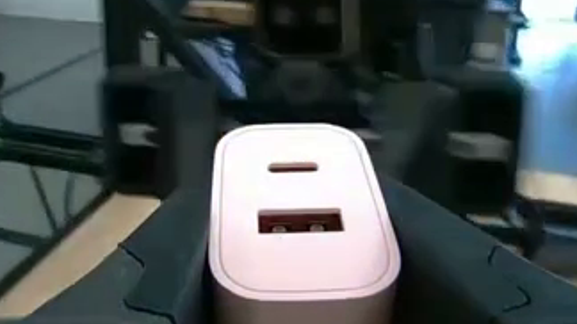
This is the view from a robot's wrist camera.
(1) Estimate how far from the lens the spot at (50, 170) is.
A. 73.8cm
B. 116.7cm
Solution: A
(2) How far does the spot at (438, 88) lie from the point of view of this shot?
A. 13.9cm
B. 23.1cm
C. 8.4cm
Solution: B
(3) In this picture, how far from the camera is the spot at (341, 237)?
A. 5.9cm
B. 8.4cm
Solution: B
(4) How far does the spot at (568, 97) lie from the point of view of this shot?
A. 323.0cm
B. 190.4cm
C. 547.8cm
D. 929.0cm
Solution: A
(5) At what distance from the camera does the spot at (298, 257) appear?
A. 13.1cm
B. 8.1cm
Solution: B
